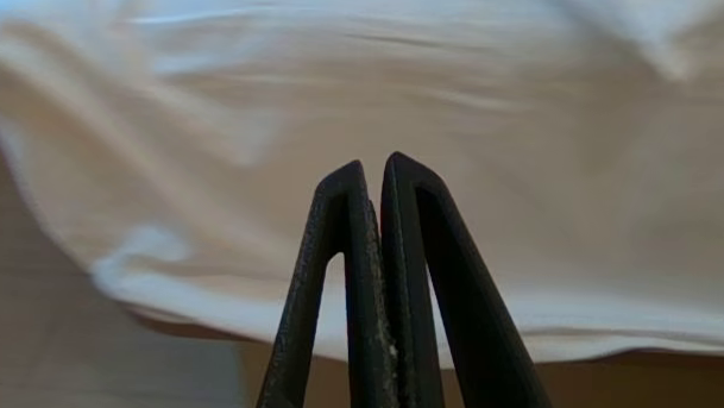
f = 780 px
Question: Please report the distance between the lens and the spot at pixel (x=25, y=284). In centimetres, please. Return JSON.
Answer: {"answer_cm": 102}

Question: What's the camera's distance to the spot at pixel (x=180, y=205) (centimetres)? Return JSON.
Answer: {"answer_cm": 56}

Question: If I'm looking through this camera, how far away is the spot at pixel (x=127, y=27) (centimetres)? Return JSON.
Answer: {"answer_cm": 51}

Question: What depth would a depth sensor at the camera report for the spot at pixel (x=105, y=331) (centimetres)? Return JSON.
Answer: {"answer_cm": 97}

Question: The spot at pixel (x=54, y=330) — depth (centimetres)? Return JSON.
Answer: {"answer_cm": 97}

Question: Estimate the camera's range to the spot at pixel (x=542, y=37). In centimetres, please. Return JSON.
Answer: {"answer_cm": 47}

